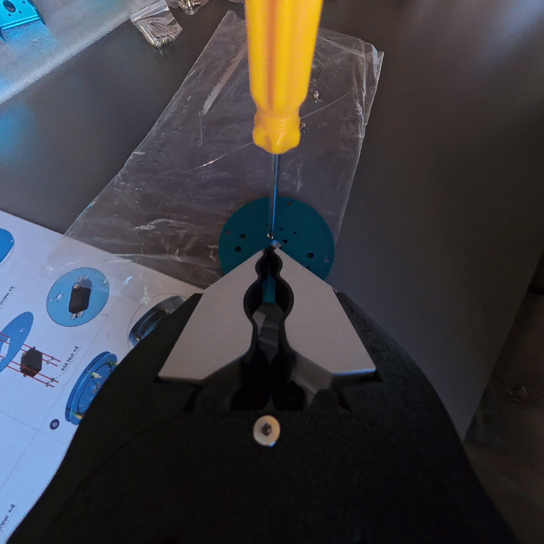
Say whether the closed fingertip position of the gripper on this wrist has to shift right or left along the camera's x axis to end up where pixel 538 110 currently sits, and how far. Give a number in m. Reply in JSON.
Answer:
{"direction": "right", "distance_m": 0.237}

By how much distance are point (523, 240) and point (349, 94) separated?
18.4 cm

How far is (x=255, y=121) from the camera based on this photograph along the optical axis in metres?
0.073

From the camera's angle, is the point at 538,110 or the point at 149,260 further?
the point at 538,110

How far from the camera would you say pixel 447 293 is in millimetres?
153

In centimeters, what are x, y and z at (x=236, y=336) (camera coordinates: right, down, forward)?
(-1.2, 2.2, 7.6)

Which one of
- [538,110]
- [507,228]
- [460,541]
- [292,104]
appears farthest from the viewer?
[538,110]

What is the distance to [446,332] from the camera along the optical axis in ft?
0.478

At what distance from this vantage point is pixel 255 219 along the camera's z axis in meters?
0.164

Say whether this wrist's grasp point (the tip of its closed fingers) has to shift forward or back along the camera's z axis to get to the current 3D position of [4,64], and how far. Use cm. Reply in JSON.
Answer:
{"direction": "forward", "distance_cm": 6.2}

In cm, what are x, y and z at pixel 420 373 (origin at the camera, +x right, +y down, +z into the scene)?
(4.3, 2.9, 6.6)

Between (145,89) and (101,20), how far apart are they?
113mm

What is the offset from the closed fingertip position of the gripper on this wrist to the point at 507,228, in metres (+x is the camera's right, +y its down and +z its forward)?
(0.173, -0.018, 0.015)

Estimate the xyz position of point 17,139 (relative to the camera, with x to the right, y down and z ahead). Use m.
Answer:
(-0.214, -0.112, 0.192)

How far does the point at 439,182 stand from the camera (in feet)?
0.592

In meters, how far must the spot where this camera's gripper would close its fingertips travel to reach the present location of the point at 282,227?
0.021

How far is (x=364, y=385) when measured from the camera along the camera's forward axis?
0.063 meters

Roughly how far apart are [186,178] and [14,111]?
17.5 centimetres

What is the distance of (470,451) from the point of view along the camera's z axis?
0.126 meters

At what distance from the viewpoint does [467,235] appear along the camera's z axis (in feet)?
0.546

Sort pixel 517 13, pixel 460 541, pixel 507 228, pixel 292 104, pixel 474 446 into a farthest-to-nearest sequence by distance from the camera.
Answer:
1. pixel 517 13
2. pixel 507 228
3. pixel 474 446
4. pixel 292 104
5. pixel 460 541

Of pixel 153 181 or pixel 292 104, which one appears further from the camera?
pixel 153 181

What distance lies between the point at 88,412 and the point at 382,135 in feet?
0.815

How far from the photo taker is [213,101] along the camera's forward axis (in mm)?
206

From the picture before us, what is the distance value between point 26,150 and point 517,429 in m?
0.396

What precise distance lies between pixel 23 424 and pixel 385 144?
0.311m

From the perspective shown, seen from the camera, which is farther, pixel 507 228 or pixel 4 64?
pixel 4 64
